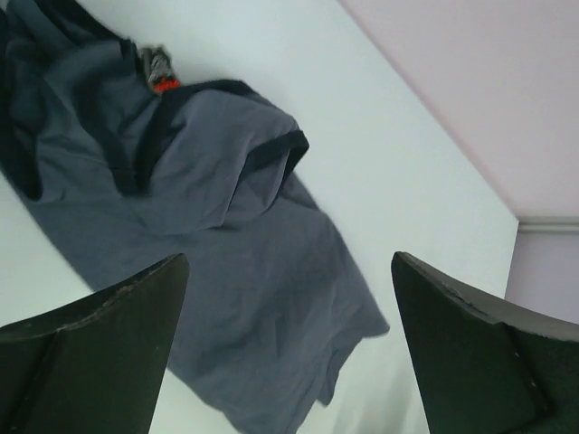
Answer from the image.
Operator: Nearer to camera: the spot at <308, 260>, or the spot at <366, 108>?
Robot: The spot at <308, 260>.
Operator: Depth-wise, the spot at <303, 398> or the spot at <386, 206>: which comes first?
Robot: It's the spot at <303, 398>.
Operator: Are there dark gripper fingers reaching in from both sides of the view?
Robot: Yes, one dark finger reaches in from the left and another from the right.
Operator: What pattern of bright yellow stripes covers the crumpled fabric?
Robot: None; it's plain dark grey-blue with darker parts.
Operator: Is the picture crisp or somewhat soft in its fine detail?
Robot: It is somewhat soft, with fine details looking blurry.
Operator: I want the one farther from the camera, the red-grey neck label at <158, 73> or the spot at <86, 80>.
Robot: That would be the red-grey neck label at <158, 73>.
